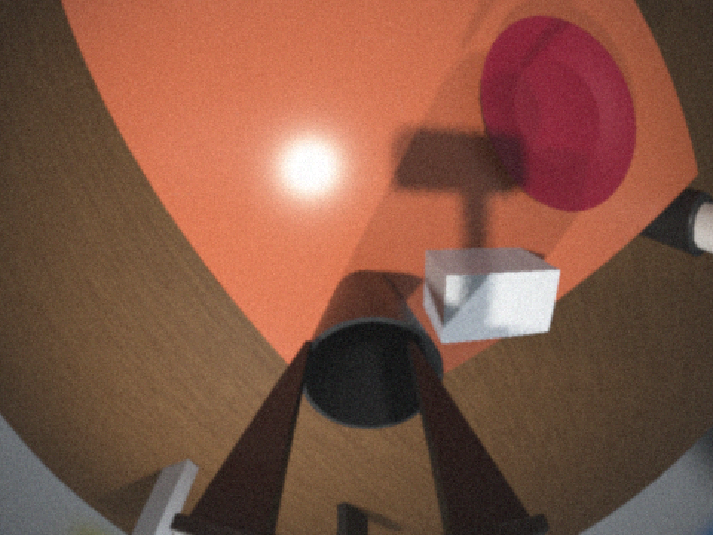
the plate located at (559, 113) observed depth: 21.8 cm
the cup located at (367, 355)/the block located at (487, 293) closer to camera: The block
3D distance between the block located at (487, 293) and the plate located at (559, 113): 18.1 cm
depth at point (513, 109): 21.9 cm
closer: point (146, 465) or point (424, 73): Point (424, 73)
